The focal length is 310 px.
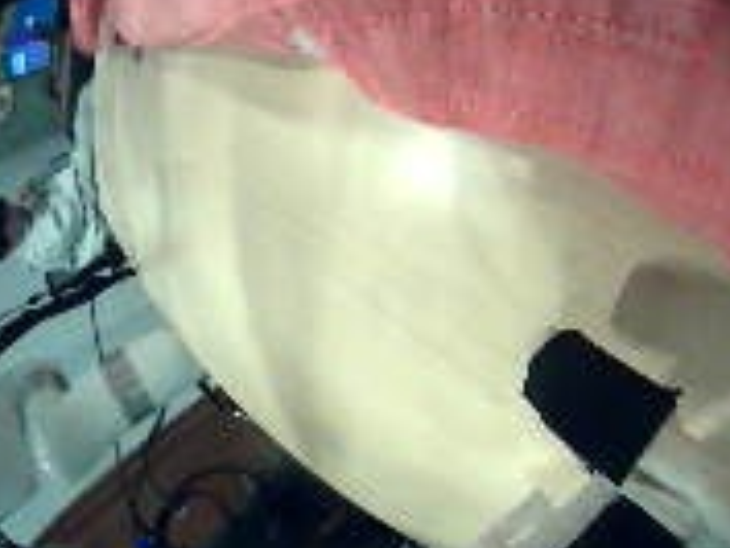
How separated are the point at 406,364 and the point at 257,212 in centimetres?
9.7

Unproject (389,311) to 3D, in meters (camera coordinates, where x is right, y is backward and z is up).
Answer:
(0.009, -0.116, -0.014)

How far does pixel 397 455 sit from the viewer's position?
163 millimetres

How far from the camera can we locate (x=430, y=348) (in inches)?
4.35

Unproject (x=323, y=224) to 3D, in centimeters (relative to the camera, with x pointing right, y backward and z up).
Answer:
(-1.6, -12.1, 1.9)

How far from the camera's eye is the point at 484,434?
0.367 feet

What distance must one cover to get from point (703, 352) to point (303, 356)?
0.179 metres

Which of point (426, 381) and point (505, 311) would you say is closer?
point (505, 311)

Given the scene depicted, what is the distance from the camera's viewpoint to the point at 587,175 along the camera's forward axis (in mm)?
56

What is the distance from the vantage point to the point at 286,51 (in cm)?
10.3

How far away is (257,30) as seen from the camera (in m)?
0.110

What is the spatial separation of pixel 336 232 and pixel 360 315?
34mm

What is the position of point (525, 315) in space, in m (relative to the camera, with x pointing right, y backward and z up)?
(0.045, -0.080, -0.012)

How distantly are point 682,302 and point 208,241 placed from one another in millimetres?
239

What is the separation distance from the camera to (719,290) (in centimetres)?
4.1

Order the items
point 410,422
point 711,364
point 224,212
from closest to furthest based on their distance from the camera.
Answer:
point 711,364 → point 410,422 → point 224,212

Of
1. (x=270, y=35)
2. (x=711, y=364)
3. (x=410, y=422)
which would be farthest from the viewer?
(x=410, y=422)

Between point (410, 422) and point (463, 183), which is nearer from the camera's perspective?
point (463, 183)

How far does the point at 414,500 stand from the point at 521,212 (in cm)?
20.4

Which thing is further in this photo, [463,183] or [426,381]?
[426,381]

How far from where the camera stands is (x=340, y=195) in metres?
0.110

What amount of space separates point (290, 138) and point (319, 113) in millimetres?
19

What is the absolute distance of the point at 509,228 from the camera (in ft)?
0.243
